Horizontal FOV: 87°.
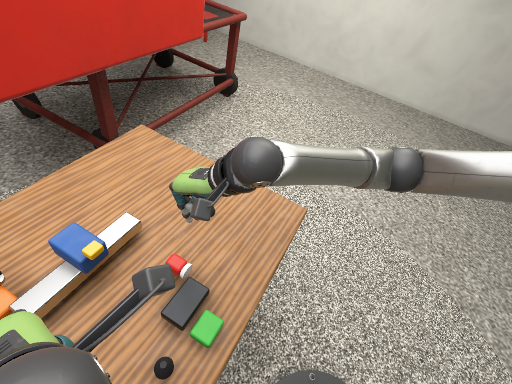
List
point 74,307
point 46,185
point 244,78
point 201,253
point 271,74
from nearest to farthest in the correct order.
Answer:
1. point 74,307
2. point 201,253
3. point 46,185
4. point 244,78
5. point 271,74

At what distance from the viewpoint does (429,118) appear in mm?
3372

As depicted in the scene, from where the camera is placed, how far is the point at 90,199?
2.478ft

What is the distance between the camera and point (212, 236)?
2.454ft

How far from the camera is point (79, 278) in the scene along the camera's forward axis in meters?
0.564

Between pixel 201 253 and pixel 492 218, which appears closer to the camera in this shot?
pixel 201 253

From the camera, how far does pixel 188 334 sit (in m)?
0.571

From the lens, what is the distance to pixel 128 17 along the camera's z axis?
4.029 feet

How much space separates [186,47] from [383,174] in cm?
364.4

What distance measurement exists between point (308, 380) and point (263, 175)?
1.149 metres

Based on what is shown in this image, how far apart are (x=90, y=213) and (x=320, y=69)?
12.288 ft

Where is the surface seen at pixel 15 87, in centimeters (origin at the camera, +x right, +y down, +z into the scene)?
(-85.4, -37.1, 96.6)

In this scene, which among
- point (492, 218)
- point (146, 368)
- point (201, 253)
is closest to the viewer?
point (146, 368)

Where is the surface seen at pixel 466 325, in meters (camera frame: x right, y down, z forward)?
(1.170, 0.742, 1.513)

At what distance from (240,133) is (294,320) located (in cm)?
157.3

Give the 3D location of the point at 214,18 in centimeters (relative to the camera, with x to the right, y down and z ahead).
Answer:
(-32.3, -134.9, 211.5)

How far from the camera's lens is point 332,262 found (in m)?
1.631

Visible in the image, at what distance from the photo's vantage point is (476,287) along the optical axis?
5.603 feet

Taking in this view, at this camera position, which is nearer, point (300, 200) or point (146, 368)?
point (146, 368)

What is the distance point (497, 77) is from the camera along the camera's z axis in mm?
2960

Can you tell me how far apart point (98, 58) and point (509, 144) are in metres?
4.260

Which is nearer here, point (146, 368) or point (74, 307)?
point (146, 368)

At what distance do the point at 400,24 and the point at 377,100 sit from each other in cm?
82.9
